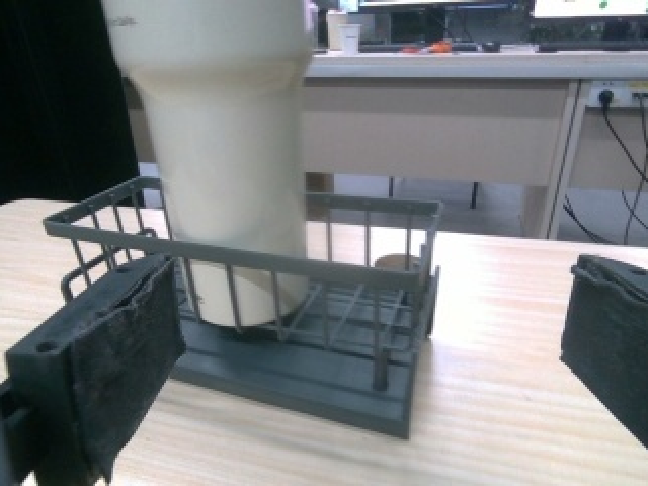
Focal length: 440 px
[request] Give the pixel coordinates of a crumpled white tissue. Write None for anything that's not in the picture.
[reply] None
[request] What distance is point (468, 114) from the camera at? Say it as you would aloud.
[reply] One hundred fifty-two centimetres.
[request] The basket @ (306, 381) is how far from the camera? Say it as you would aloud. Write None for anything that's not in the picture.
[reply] Twenty-six centimetres.
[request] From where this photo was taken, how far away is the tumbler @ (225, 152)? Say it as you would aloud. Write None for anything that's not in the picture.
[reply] Twenty-one centimetres.
